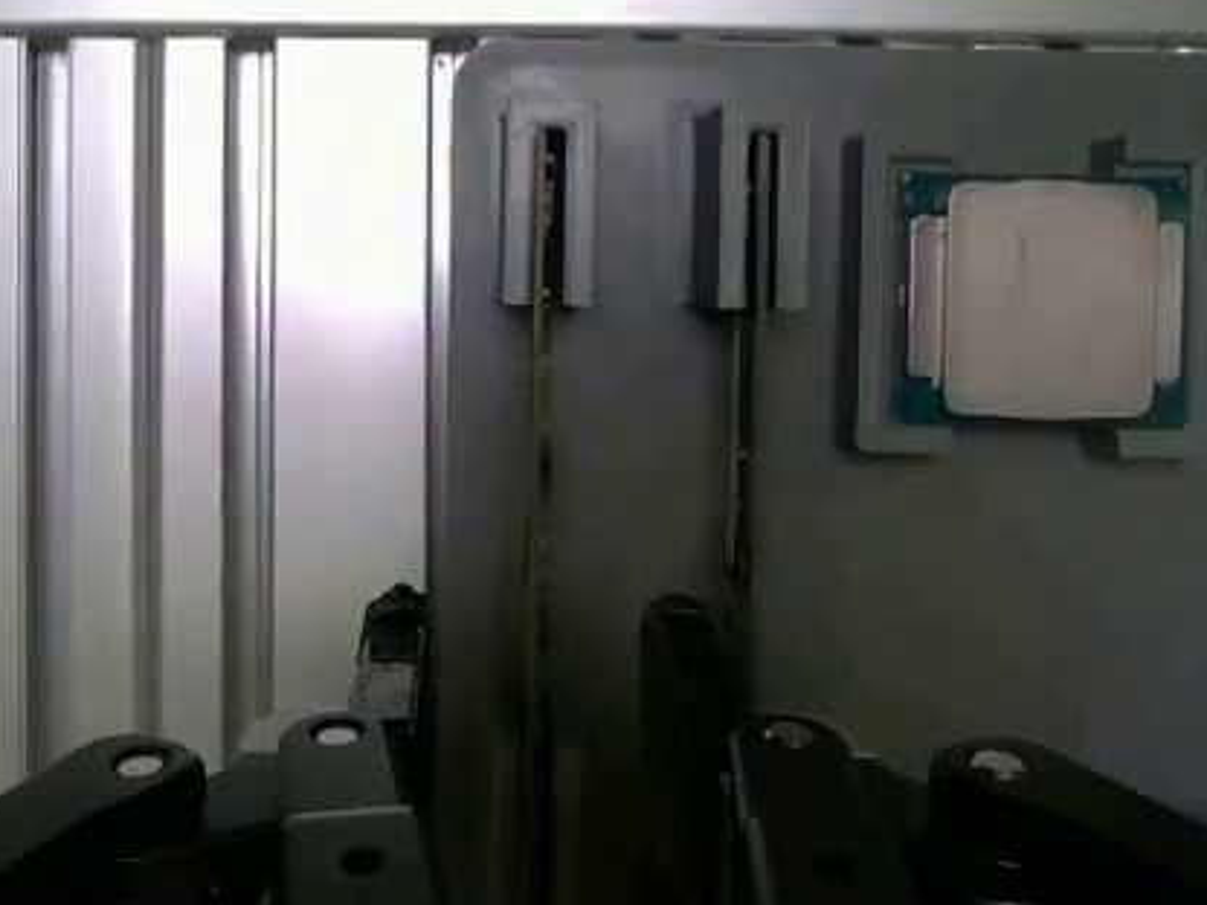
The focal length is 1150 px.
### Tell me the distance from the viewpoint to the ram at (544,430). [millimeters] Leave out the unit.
213

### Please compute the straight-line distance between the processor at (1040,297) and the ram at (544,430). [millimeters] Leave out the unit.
90

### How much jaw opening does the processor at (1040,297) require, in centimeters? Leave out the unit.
5.1

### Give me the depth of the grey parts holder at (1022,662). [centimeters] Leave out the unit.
21.3

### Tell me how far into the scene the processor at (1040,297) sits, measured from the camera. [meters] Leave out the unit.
0.198

